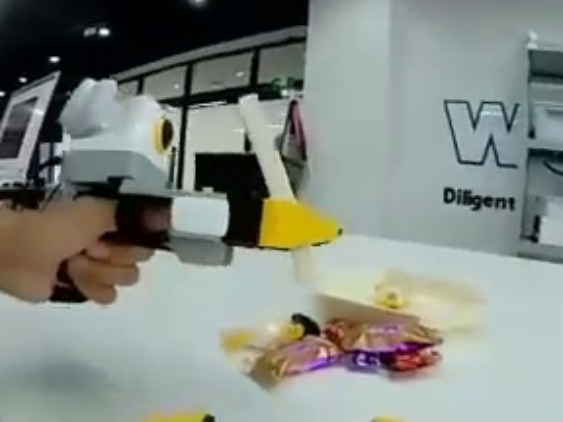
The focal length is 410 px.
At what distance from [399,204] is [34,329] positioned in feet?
9.068

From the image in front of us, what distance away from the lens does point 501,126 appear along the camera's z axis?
243.9cm

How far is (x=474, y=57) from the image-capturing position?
2.518 meters

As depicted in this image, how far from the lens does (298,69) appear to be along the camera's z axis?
3776 millimetres

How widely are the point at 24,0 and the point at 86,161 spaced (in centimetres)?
79.9

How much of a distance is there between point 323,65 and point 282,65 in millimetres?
1097

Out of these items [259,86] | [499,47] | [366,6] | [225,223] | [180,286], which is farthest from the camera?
[259,86]

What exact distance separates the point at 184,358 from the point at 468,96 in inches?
109.54

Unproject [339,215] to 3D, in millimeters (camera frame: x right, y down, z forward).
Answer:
(400, 33, 2837)

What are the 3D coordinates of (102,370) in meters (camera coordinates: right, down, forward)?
(-0.135, 0.118, 0.272)

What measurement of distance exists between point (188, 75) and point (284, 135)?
227.6 centimetres

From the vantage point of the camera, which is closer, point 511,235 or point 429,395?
point 429,395

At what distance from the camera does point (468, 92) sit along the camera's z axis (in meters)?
2.560

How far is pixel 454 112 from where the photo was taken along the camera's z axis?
2.621 metres

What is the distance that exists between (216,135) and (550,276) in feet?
12.823

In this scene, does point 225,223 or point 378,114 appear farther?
point 378,114

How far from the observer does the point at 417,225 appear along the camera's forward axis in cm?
280.1

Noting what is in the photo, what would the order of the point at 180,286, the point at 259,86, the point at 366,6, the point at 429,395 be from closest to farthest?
the point at 429,395
the point at 180,286
the point at 366,6
the point at 259,86

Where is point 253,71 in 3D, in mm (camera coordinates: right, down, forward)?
(-289, -1439, 4062)

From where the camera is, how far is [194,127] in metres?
4.507

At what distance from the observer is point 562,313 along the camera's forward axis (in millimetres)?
485

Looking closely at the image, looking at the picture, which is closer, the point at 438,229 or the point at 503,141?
the point at 503,141

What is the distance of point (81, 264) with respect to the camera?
0.801ft
